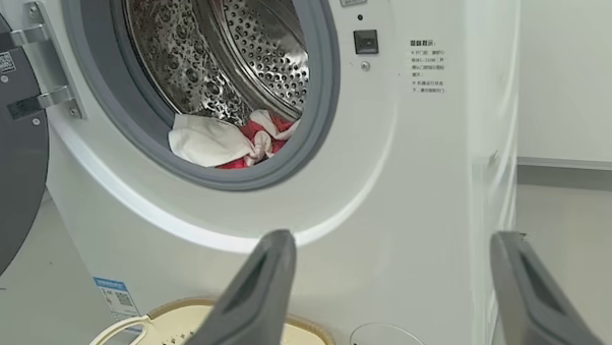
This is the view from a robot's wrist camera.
Question: distance from the surface at <409, 179> to the surface at <215, 129>? Use millimeters.
Answer: 271 mm.

Question: Can you measure the machine at pixel <394, 239> to the surface at <78, 67>? Use millimeters.
Answer: 401 mm.

Question: From the camera, how far is the surface at <78, 67>? Use millimeters.
Answer: 608 mm.

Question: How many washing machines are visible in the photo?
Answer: There is one washing machine visible.

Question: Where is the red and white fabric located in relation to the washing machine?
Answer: The red and white fabric is inside the drum of the washing machine.

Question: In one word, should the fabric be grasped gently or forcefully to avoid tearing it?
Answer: Gently

Question: Compare the depth of the machine at pixel <394, 239> and the surface at <87, 68>; which is closer to the camera?
Answer: The machine at pixel <394, 239>.

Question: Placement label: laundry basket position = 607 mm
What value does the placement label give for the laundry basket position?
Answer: The placement label gives a laundry basket position of 607 mm.

